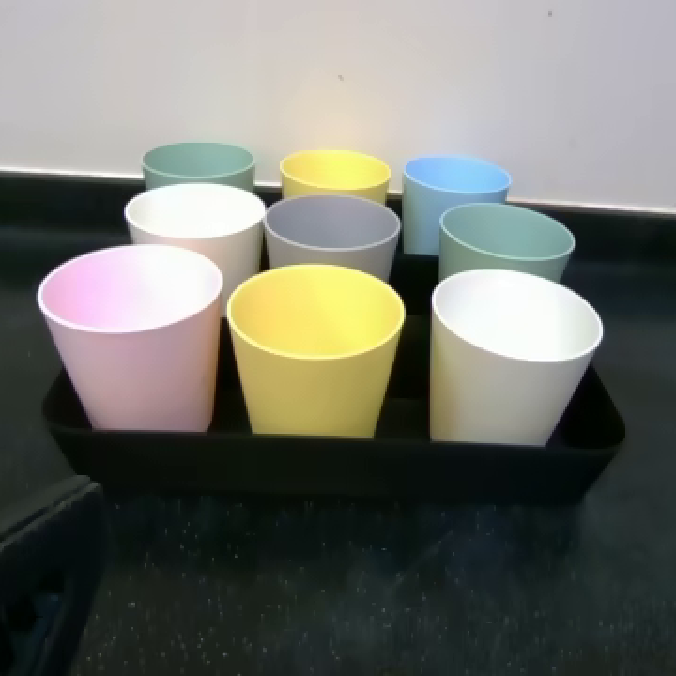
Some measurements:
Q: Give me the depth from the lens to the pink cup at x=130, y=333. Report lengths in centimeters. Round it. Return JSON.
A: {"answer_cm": 24}
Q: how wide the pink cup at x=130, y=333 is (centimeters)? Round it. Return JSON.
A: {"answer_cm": 7}
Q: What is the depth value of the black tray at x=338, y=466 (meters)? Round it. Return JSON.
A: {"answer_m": 0.28}
